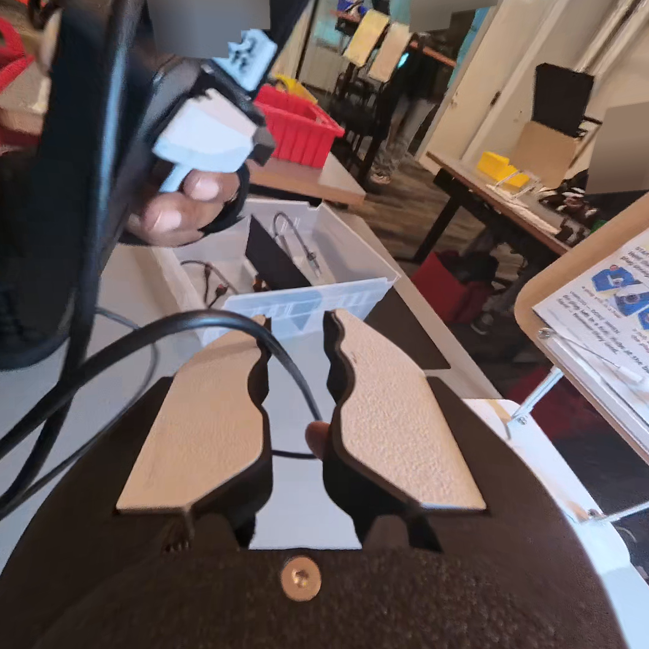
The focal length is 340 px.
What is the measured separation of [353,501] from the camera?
2.77 inches

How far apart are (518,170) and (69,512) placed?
238.9cm

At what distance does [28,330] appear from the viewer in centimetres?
31.3

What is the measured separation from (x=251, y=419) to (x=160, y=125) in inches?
3.71

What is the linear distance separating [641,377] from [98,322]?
0.56m

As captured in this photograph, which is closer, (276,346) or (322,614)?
(322,614)

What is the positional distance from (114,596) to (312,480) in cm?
31.6

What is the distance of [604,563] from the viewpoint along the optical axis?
393mm

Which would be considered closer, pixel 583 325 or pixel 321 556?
pixel 321 556

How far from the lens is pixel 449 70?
10.319 feet

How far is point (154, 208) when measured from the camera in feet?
0.44

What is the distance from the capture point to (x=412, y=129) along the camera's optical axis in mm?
3666

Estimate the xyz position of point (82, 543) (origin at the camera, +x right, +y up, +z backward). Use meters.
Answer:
(-0.041, -0.037, -0.052)

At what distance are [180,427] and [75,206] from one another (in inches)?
2.99

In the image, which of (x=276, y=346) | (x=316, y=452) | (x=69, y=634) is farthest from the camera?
(x=316, y=452)

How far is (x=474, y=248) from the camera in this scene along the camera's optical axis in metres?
2.41

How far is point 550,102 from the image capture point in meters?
1.72

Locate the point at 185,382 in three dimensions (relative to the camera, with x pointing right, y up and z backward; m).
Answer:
(-0.038, -0.016, -0.089)

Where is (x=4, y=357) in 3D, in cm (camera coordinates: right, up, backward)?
(-29.5, -3.2, -28.9)

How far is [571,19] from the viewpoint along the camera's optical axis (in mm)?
4127

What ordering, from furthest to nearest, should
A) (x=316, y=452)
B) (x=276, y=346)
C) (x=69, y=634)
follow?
(x=316, y=452)
(x=276, y=346)
(x=69, y=634)

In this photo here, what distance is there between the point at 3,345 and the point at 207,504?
0.36 meters

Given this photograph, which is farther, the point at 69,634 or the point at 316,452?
the point at 316,452
